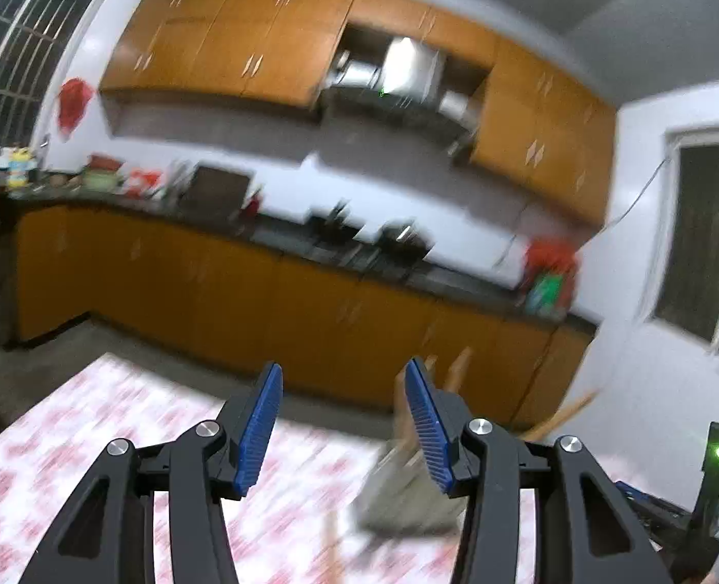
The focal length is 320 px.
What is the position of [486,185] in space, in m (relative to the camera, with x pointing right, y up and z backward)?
(0.887, 0.726, -1.978)

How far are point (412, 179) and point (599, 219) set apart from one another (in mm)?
1374

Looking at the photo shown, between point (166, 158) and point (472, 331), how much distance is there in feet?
7.436

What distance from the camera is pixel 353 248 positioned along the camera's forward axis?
1.740m

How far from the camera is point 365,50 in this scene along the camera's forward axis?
64.96 inches

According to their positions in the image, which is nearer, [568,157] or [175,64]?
[175,64]

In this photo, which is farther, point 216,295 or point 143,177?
point 143,177

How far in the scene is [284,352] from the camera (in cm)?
154.1

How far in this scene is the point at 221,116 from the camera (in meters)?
1.771

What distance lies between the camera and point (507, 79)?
1460 mm

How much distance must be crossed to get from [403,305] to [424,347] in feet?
0.826

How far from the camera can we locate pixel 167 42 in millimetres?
1260

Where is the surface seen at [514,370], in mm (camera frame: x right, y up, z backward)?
(901, -456, -1647)

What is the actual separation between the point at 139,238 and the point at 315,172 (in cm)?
114.1

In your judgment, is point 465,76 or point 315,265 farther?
point 465,76

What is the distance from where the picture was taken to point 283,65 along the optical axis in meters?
1.385

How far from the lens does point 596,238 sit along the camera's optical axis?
1.785m

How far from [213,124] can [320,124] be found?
2.463 feet

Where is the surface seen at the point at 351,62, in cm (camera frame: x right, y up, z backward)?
(-3.4, 153.7, -172.3)

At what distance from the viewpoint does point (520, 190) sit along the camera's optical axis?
1834 mm

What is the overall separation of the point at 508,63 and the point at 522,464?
219.4 centimetres
